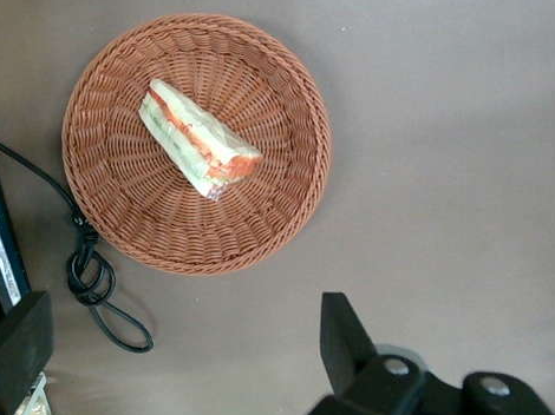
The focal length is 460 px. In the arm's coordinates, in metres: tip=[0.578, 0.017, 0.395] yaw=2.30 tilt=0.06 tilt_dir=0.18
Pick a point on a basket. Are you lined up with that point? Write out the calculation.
Basket: at (219, 59)
Going straight down, the gripper lands at: (217, 148)
Error right in the image ~ -0.002 m
Error up in the image ~ 0.079 m
Image right, in the arm's axes = (cos(yaw), sin(yaw)) = (cos(2.30), sin(2.30)) = (-0.666, 0.746)
Image up, in the arm's axes = (-sin(yaw), cos(yaw)) = (-0.746, -0.666)
Move = error right * image right + error up * image up = -0.002 * (-0.666, 0.746) + 0.079 * (-0.746, -0.666) = (-0.058, -0.054) m
Goal = tip + move = (0.578, 0.017) + (-0.058, -0.054) = (0.520, -0.037) m
Distance to move = sqrt((-0.058)**2 + (-0.054)**2) = 0.079 m
Lined up (within 0.02 m)? 0.079 >= 0.02, so no
